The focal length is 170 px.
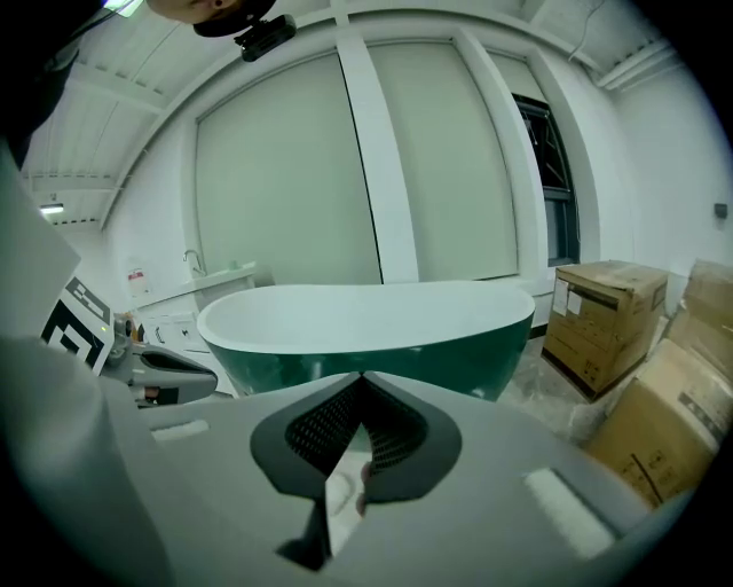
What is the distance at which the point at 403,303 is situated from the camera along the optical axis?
874 millimetres

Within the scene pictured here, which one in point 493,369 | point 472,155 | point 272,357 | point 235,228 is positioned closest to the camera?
point 272,357

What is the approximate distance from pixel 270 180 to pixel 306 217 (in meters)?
0.399

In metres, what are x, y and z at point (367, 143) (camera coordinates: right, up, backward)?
(0.009, 0.819, -0.805)

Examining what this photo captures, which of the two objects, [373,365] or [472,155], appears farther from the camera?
[472,155]

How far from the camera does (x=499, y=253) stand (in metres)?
0.993

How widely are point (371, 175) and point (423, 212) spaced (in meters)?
0.379

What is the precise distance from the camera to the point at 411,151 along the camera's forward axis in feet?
2.938

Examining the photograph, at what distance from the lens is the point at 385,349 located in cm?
33.4

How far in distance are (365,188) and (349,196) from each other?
112 mm

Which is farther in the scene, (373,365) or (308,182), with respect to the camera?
(308,182)

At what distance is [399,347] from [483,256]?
3.417 feet

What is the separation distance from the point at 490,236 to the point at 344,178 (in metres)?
1.024

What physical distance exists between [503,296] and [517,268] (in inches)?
26.45

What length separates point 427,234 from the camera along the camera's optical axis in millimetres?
1018

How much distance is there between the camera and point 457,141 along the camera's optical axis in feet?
2.756

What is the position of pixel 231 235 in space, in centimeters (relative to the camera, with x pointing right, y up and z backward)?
(-104.1, 42.5, -112.8)

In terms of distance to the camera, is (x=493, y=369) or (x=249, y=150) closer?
(x=493, y=369)

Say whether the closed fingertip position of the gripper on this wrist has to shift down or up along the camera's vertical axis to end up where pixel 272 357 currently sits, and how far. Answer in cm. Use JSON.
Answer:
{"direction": "down", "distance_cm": 8.5}

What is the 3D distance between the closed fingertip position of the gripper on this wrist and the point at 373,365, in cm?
25.3

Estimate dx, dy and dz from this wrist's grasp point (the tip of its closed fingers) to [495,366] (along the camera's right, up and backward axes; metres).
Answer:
(0.359, -0.154, -0.277)

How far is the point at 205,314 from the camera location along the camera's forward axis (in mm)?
461

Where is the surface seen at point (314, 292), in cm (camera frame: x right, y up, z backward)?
(-28.3, -1.6, -94.1)

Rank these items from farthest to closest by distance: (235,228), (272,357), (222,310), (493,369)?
(235,228)
(222,310)
(493,369)
(272,357)

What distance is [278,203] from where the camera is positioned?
3.437ft

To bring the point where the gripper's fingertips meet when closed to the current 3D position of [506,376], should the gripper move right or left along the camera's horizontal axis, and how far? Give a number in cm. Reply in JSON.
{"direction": "right", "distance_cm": 45.5}

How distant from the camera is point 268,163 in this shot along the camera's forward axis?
38.44 inches
